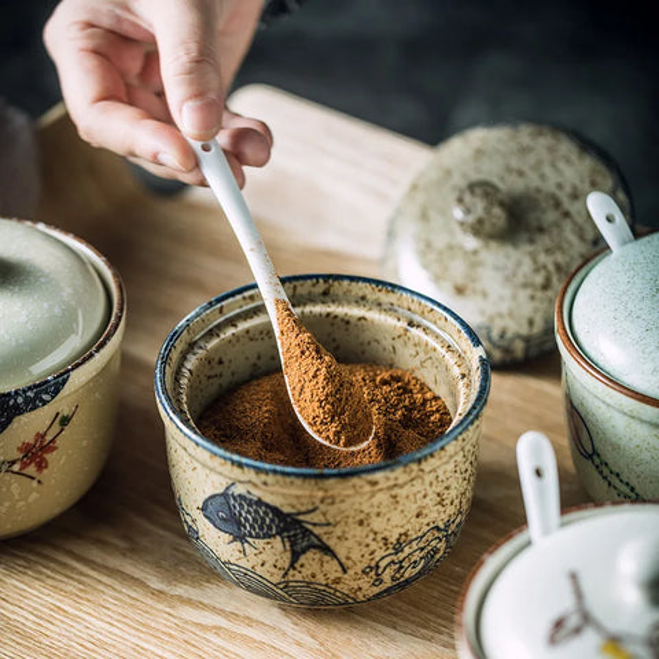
Give your best guess for how wide the ceramic condiment pot at x=342, y=503 is. Answer in centimetres. Number only.
9.4

Give your best guess for how wide the ceramic lid at x=501, y=231 is. Answer in centimetres. Number only.
7.7

So how long's the jar rim at x=317, y=471? Answer in centimetres. Number only.
9.4

